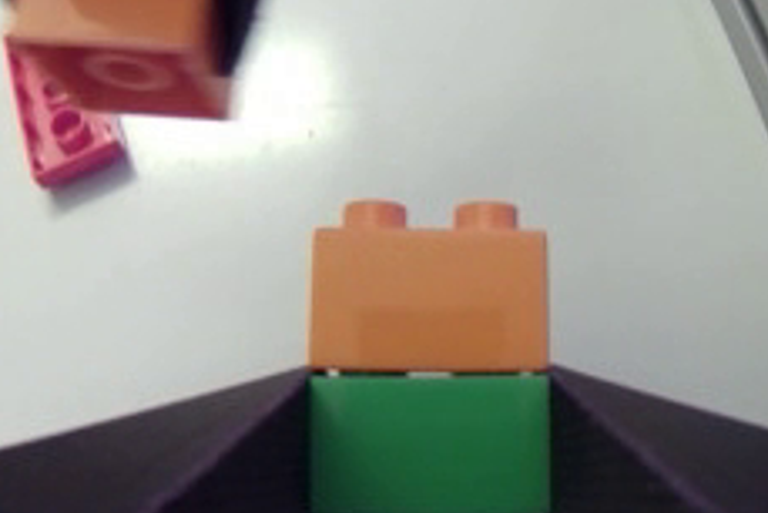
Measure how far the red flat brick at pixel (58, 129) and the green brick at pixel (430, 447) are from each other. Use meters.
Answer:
Just about 0.188 m.
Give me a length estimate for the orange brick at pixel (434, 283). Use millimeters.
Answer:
32 mm.
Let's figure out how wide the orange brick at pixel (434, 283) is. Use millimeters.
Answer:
About 19 mm.
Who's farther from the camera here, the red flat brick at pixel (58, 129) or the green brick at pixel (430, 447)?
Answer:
The red flat brick lies farther out.
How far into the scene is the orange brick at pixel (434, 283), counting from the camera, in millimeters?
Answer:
104 mm from the camera.
